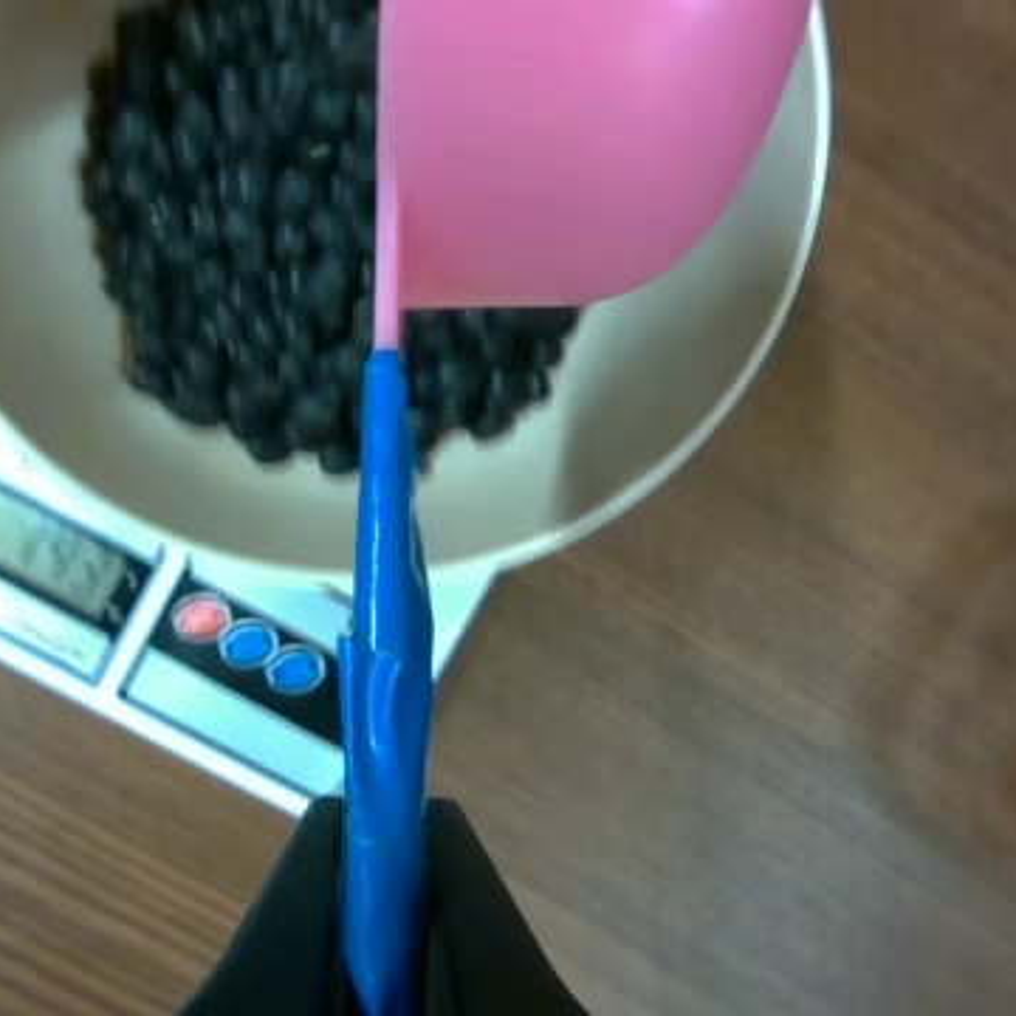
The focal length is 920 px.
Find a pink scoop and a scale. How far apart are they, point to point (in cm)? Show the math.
Pink scoop: at (577, 111), depth ≈ 9.7 cm
Scale: at (187, 647), depth ≈ 24.6 cm
Offset across the image ≈ 10.9 cm
Depth offset = 24.6 − 9.7 = 14.9 cm
Straight-line distance = √(offset across the image² + depth offset²) = √(10.9² + 14.9²) = 18.5 cm
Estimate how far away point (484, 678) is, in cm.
27.1
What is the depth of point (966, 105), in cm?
26.8
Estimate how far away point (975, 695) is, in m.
0.28
